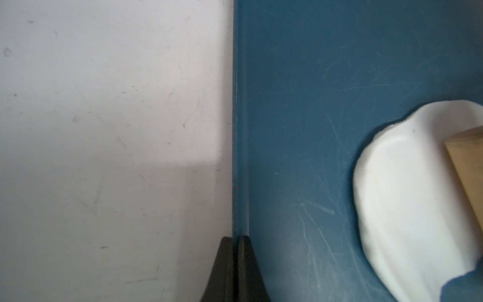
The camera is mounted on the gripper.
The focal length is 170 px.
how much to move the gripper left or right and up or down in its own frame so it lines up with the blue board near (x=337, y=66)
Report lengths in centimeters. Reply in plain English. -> You'd move 6.6 centimetres right and 8.2 centimetres up.
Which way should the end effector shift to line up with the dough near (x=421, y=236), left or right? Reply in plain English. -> For the dough near (x=421, y=236), it's right.
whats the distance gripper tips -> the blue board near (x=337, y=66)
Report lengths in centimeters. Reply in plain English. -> Around 12.1 centimetres, I'd say.
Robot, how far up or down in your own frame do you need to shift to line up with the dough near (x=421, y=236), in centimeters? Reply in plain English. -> Go 0.2 centimetres up.
